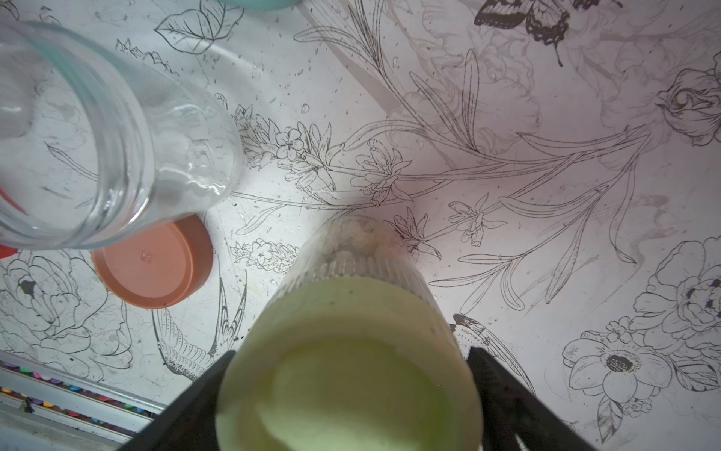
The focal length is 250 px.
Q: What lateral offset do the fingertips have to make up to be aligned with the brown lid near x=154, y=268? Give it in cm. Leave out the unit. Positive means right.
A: -15.6
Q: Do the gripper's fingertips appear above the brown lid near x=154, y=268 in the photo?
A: no
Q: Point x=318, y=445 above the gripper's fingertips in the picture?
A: no
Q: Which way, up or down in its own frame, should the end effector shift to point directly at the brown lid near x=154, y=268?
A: down
